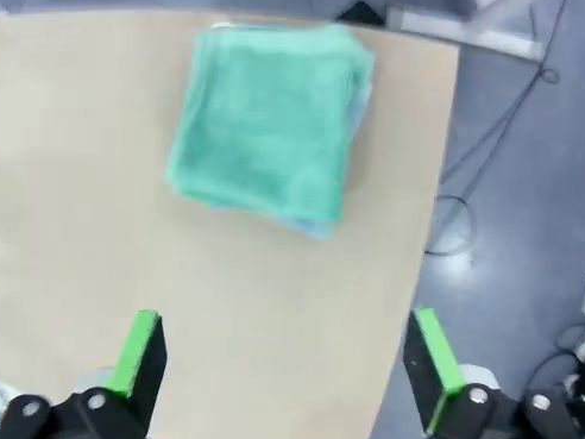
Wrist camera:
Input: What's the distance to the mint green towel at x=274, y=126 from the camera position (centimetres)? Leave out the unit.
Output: 38.5
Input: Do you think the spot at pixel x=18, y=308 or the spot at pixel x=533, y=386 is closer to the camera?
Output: spot at pixel x=18, y=308
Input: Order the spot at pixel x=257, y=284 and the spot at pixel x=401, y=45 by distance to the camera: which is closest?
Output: spot at pixel x=401, y=45
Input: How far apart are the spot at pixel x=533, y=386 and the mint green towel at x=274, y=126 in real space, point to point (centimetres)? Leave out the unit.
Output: 156.1
